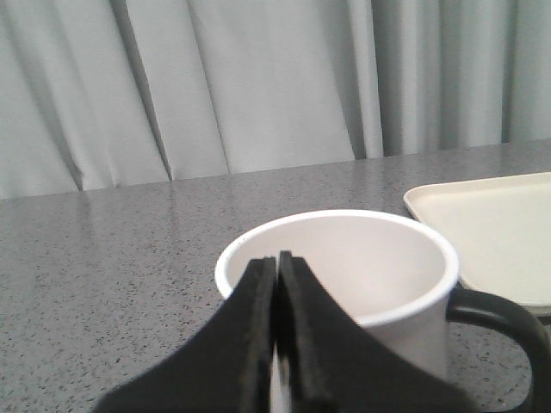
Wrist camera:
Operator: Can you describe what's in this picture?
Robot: A white cup with a dark handle sits close to the camera on a speckled grey surface, with a dark pointed gripper in front of it, a pale cream tray-like object to the right and light grey curtains behind.
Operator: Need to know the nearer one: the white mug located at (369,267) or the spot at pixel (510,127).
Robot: white mug located at (369,267)
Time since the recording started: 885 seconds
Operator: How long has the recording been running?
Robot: 885 seconds
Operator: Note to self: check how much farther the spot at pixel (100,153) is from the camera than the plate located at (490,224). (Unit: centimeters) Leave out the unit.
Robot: 26.6
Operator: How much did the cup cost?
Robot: I can't tell its price from the photo.
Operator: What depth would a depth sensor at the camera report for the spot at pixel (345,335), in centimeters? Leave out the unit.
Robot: 7.6
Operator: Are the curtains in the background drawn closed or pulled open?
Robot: They look drawn closed, hanging across the back of the scene.
